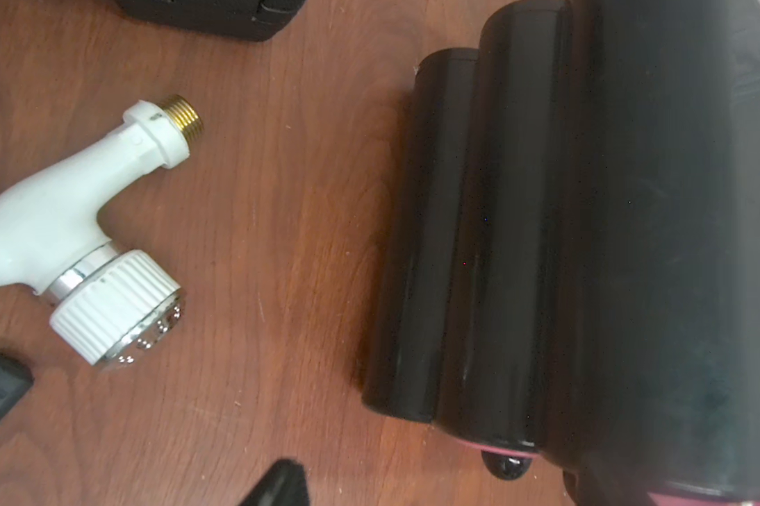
1. Side offset from my fingertips to the white plastic tap at (x=30, y=237)?
14.4 cm to the left.
2. how far till the fingertips are even with the white plastic tap at (x=30, y=237)
7.7 cm.
3. Vertical offset of the white plastic tap at (x=30, y=237) w.r.t. gripper axis, gripper frame.
0.6 cm up.
